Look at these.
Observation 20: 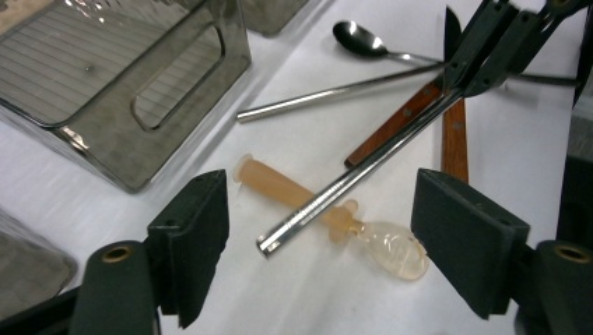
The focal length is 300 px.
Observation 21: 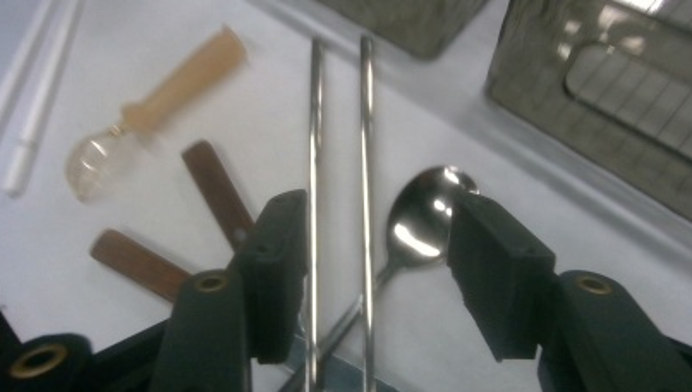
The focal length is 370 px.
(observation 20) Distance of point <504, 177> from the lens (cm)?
19.9
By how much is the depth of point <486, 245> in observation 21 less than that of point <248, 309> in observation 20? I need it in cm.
8.8
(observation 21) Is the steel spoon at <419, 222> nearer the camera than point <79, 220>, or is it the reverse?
steel spoon at <419, 222>
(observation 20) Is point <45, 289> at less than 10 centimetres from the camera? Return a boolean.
False
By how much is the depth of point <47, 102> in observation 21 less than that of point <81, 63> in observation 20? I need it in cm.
4.0
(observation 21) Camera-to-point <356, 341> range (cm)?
16.3
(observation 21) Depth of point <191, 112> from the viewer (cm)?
21.9
